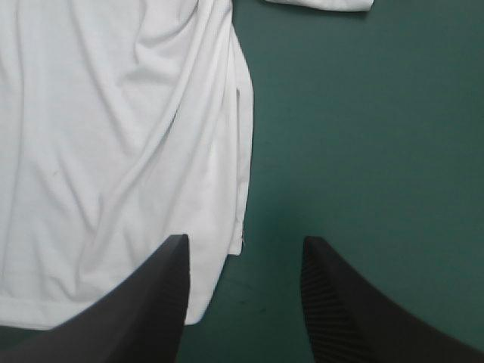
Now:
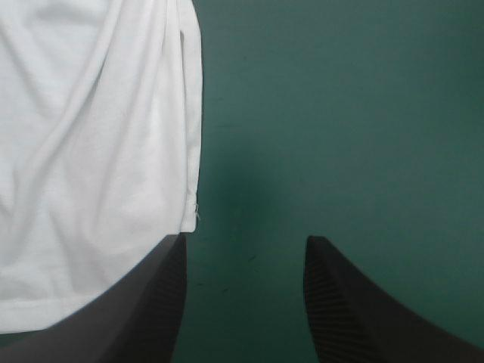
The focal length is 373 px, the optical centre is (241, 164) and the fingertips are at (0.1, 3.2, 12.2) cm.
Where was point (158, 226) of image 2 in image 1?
[209, 247]
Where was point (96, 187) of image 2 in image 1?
[162, 212]
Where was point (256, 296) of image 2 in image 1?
[290, 315]
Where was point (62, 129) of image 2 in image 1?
[140, 165]
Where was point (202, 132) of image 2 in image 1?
[250, 170]
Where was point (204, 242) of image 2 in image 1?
[248, 265]
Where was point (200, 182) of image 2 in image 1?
[247, 213]
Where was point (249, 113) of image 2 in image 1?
[291, 156]
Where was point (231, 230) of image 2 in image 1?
[271, 255]
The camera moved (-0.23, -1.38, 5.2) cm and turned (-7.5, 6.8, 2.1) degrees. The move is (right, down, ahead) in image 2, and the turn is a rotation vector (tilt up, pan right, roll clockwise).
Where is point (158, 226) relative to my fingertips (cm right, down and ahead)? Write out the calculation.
Match in image 1: (209, 247)
Lens distortion: small
With the camera's turn undone = (209, 247) rotated by (7.5, -6.8, -2.1) degrees = (167, 200)
Shift in y = 200 - 226 = -26 px
Pixels from centre = 200 - 164 = 36 px
Depth = (focal length * move down - pixels from centre * move ahead) / shift = (373 * (-1.38) - 36 * 5.2) / (-26) = (-514.74 - 187.2) / (-26) = -701.94 / (-26) = 27.0 cm
Right of the camera = (x - centre x) * depth / focal length = (158 - 241) * 27.0 / 373 = -6.0 cm
Down from the camera = (y - centre y) * depth / focal length = (226 - 164) * 27.0 / 373 = 4.5 cm
Offset = (right, down, depth) - fingertips = (-6.0, 4.5, 27.0) - (0.1, 3.2, 12.2) = (-6.1, 1.3, 14.8) cm
Between the fingers? no
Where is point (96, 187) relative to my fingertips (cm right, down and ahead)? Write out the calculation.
Match in image 1: (162, 212)
Lens distortion: small
With the camera's turn undone = (162, 212) rotated by (7.5, -6.8, -2.1) degrees = (116, 167)
Shift in x = 116 - 96 = 20 px
Pixels from centre = 116 - 241 = -125 px
Depth = (focal length * move right - pixels from centre * move ahead) / shift = (373 * (-0.23) - (-125) * 5.2) / 20 = (-85.79 - (-650)) / 20 = 564.21 / 20 = 28.2 cm
Right of the camera = (x - centre x) * depth / focal length = (96 - 241) * 28.2 / 373 = -11.0 cm
Down from the camera = (y - centre y) * depth / focal length = (187 - 164) * 28.2 / 373 = 1.7 cm
Offset = (right, down, depth) - fingertips = (-11.0, 1.7, 28.2) - (0.1, 3.2, 12.2) = (-11.1, -1.5, 16.0) cm
Between the fingers? no
